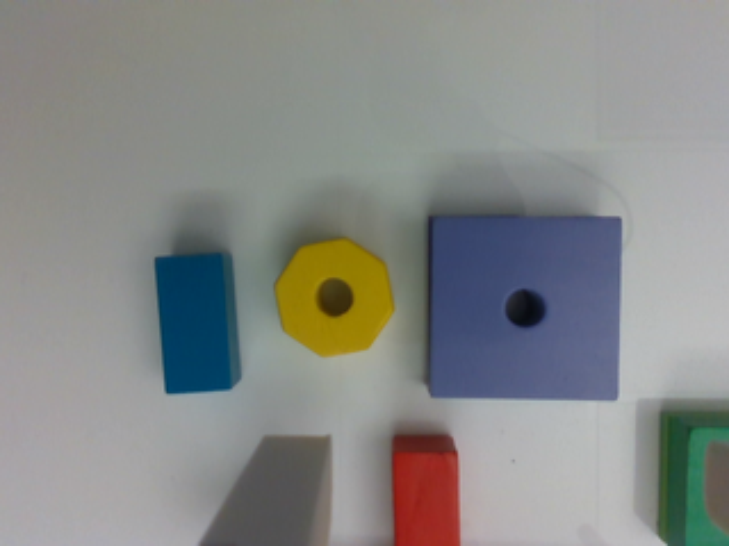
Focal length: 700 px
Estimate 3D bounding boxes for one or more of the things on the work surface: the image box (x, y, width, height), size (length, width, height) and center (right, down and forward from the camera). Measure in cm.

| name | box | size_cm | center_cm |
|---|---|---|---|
| blue rectangular block | [428, 216, 194, 184] | [8.1, 7.8, 2.9] | [6.9, 1.5, 31.4] |
| yellow heptagonal block | [276, 239, 118, 118] | [4.9, 4.8, 2.9] | [-1.3, 1.0, 31.5] |

